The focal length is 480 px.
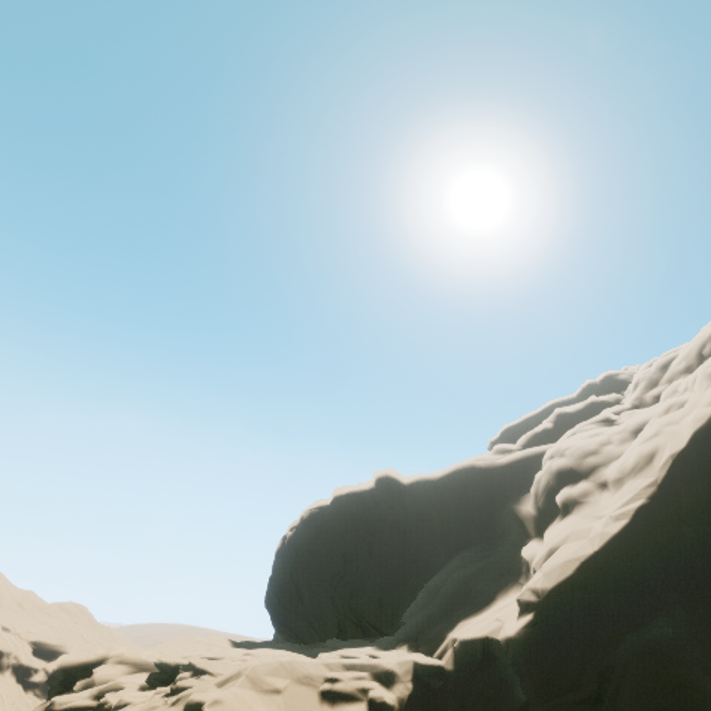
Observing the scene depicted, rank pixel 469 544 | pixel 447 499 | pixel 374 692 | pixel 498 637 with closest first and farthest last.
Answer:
pixel 374 692 → pixel 498 637 → pixel 469 544 → pixel 447 499

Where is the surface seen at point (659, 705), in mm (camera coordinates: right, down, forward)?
(8525, 9858, 12264)

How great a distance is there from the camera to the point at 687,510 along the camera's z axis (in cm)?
1749

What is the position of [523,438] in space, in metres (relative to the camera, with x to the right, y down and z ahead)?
(13.65, 6.87, 37.15)

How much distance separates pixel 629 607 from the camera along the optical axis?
15520 mm

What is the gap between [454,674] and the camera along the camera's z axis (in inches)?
709

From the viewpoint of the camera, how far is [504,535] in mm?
28830

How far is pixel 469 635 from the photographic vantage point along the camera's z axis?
60.5ft

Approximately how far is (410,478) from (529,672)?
70.6 ft

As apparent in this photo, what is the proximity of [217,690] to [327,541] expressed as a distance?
2378 centimetres

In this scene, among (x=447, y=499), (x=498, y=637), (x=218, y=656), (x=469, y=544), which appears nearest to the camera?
(x=498, y=637)

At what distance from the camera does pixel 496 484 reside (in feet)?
104

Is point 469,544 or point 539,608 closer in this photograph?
point 539,608

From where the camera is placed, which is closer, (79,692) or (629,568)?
(629,568)

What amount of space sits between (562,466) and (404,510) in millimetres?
14271

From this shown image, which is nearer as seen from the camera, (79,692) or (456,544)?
(79,692)

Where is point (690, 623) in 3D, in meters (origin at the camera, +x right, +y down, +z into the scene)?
(11.05, 8.89, 14.45)

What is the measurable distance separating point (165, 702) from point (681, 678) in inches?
642

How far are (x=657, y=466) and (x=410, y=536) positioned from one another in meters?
20.5

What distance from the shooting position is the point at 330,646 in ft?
86.1

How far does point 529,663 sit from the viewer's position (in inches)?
594

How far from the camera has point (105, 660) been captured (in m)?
23.7

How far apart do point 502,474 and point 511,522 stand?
3.90 m
